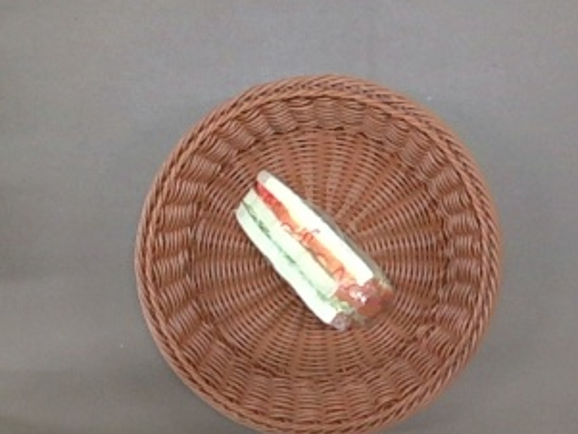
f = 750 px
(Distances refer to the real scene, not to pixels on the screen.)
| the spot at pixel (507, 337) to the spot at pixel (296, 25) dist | 31.2cm. |
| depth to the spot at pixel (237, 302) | 61.1cm. |
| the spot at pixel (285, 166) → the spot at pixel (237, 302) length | 11.8cm. |
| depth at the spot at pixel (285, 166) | 60.4cm. |
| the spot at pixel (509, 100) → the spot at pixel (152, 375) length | 37.5cm. |
